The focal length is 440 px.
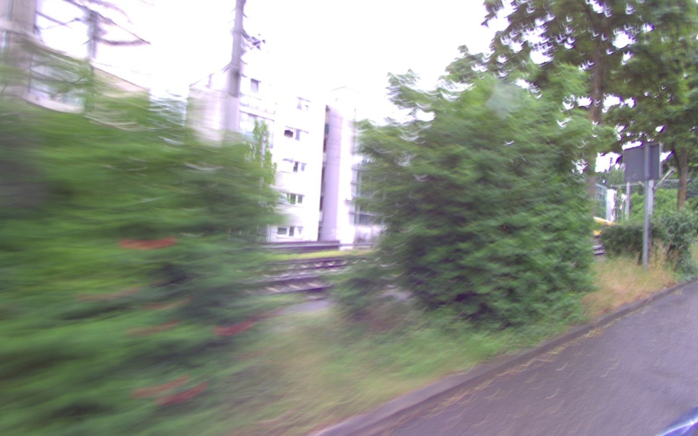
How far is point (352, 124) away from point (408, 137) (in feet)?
3.46

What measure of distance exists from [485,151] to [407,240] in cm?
136

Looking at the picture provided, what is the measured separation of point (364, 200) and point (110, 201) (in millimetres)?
3409

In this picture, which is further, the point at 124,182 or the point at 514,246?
the point at 514,246

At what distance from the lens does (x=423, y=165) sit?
4.78 meters

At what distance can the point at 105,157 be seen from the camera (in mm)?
2474

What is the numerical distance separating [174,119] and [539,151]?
4.61 metres

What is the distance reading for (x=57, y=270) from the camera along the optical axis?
7.06ft

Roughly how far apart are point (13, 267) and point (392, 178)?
3788 mm

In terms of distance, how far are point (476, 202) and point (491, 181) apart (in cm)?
27

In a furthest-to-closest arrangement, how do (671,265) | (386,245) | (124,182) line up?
(671,265) → (386,245) → (124,182)

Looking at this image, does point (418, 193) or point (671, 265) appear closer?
point (418, 193)

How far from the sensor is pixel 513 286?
576cm

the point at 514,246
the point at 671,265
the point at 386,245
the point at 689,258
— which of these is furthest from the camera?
the point at 689,258

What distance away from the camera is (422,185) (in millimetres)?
5015

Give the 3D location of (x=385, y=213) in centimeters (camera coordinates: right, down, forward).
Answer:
(47, -5, 582)

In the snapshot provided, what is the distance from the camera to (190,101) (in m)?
2.96

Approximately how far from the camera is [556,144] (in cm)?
612

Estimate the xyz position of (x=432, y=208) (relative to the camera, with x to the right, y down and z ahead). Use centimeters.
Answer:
(99, -11, 531)

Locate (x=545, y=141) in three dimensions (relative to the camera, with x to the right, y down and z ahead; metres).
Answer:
(2.49, -0.94, 5.79)

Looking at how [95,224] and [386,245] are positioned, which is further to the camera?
[386,245]

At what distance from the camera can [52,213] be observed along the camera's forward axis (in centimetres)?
226

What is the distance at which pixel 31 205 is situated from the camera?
2.43 meters
